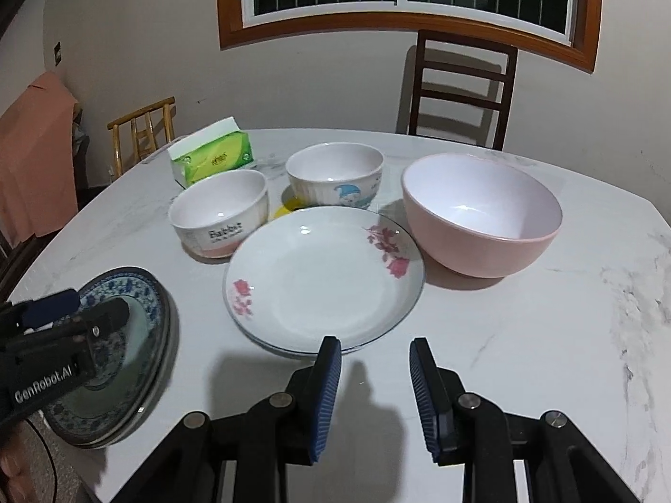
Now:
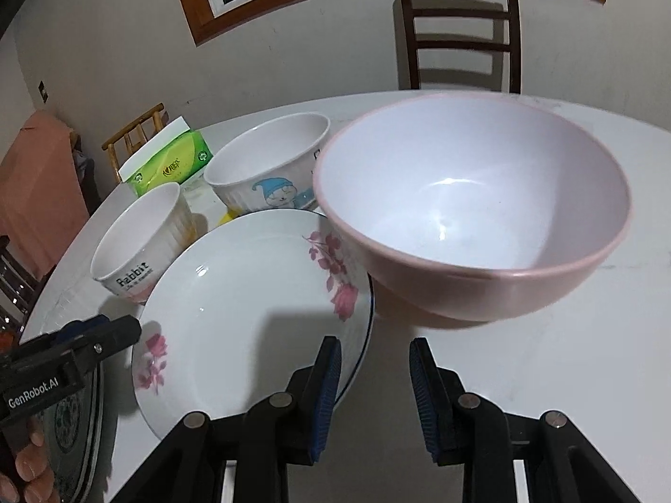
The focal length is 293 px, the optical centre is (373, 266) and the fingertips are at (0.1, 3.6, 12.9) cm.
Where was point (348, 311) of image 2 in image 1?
[402, 271]
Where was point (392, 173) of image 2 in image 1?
[430, 197]
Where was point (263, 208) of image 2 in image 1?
[335, 204]
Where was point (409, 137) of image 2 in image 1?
[442, 176]
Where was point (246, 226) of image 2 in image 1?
[321, 214]
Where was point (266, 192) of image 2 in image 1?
[342, 193]
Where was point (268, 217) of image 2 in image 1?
[340, 211]
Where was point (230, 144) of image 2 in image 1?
[303, 152]
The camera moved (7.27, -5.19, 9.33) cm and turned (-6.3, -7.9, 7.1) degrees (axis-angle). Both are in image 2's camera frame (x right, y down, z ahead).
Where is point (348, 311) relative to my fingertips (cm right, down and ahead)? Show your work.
Match in image 1: (402, 271)
Lens distortion: small
Corrected for the turn = (402, 271) rotated by (6.3, 7.9, -7.1) degrees = (442, 232)
Parallax in x = 442 − 348 = 94 px
Pixels from centre = 442 − 373 = 69 px
Depth = (focal length × move right − pixels from centre × move ahead) ÷ parallax = (293 × 7.27 − 69 × 9.33) ÷ 94 = (2130.11 − 643.77) ÷ 94 = 1486.34 ÷ 94 = 15.8 cm
Right of the camera = (x − centre x) × depth ÷ focal length = (348 − 373) × 15.8 ÷ 293 = -1.3 cm
Down from the camera = (y − centre y) × depth ÷ focal length = (311 − 266) × 15.8 ÷ 293 = 2.4 cm
From the fingertips = (right, down, depth) − fingertips = (-1.3, 2.4, 15.8) − (0.1, 3.6, 12.9) = (-1.4, -1.2, 2.9) cm
If I closed now, would that point be between the fingertips? no
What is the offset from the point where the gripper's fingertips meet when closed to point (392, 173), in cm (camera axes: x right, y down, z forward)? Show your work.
Match in image 1: (430, 197)
Lens distortion: small
Corrected for the turn = (430, 197) rotated by (6.3, 7.9, -7.1) degrees = (464, 149)
Parallax in x = 464 − 392 = 72 px
Pixels from centre = 464 − 373 = 91 px
Depth = (focal length × move right − pixels from centre × move ahead) ÷ parallax = (293 × 7.27 − 91 × 9.33) ÷ 72 = (2130.11 − 849.03) ÷ 72 = 1281.08 ÷ 72 = 17.8 cm
Right of the camera ≈ 1.2 cm
Down from the camera ≈ -5.9 cm
From the fingertips = (right, down, depth) − fingertips = (1.2, -5.9, 17.8) − (0.1, 3.6, 12.9) = (1.1, -9.5, 4.9) cm
If I closed now, would that point be between the fingertips? no
